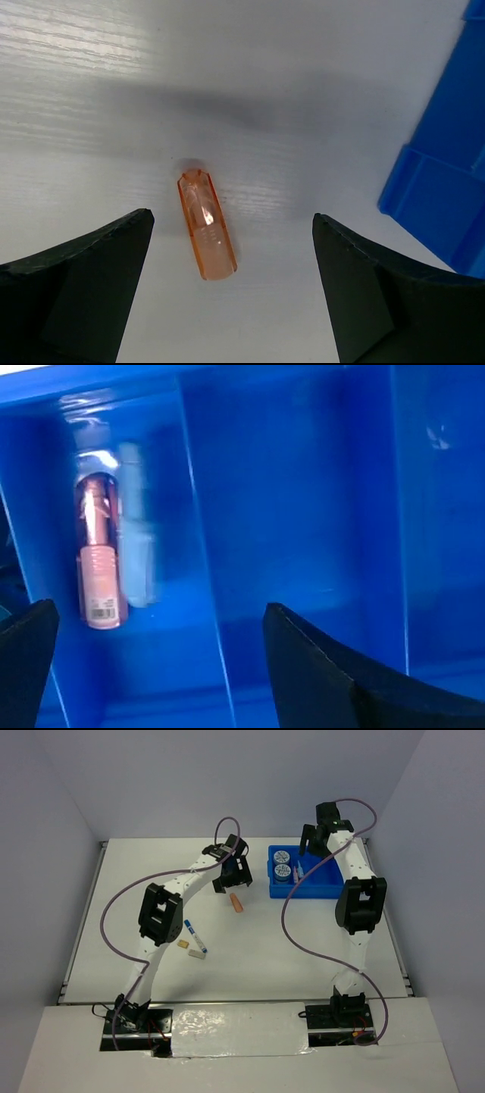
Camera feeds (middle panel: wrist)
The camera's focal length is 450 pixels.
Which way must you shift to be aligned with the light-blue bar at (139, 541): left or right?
left
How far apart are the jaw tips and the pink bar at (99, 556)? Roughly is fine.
4 inches
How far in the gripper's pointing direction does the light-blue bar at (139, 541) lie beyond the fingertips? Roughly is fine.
3 inches
